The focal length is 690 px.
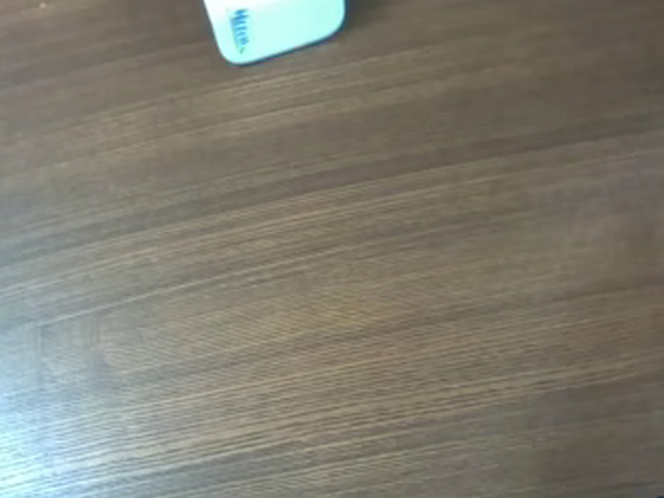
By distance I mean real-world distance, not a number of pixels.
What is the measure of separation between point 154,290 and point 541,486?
0.840 ft

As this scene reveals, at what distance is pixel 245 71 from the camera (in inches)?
19.24

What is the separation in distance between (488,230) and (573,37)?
0.514ft

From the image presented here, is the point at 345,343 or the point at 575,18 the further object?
the point at 575,18

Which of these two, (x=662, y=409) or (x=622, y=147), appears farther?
(x=622, y=147)

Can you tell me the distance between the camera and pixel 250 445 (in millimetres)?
393

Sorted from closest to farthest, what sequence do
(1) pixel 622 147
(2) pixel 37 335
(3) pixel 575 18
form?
1. (2) pixel 37 335
2. (1) pixel 622 147
3. (3) pixel 575 18

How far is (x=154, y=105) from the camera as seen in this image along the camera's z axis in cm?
48.2

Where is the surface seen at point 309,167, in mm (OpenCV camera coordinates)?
(-15, -53, 458)

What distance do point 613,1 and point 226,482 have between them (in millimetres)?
411

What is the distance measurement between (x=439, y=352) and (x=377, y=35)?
0.229 m

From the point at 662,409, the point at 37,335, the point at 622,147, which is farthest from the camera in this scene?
the point at 622,147

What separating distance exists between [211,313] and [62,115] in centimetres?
18.6

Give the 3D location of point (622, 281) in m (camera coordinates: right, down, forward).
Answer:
(0.173, 0.020, 0.420)

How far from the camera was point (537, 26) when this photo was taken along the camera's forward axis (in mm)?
491

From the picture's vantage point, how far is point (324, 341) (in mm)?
414

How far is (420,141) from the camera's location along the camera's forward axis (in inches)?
18.17

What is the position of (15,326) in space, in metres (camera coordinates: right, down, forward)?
(-0.201, 0.049, 0.425)

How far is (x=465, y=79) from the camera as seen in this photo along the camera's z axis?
47.7 centimetres

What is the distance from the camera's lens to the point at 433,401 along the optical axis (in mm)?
398

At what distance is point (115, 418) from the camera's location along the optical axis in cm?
40.1

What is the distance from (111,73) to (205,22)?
77 mm

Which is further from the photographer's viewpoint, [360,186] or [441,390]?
[360,186]
